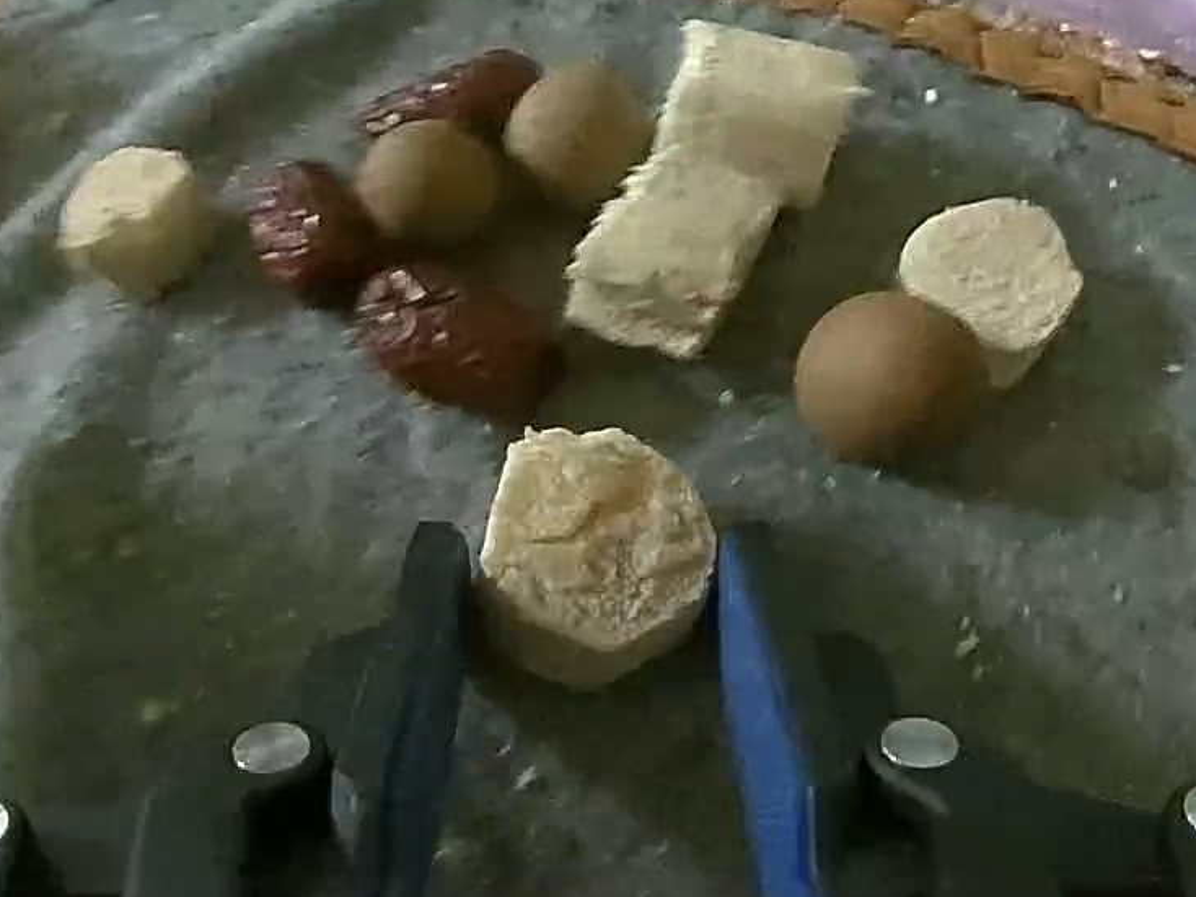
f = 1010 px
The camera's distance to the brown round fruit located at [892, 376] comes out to 12 centimeters.
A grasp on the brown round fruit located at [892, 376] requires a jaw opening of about 2 centimeters.
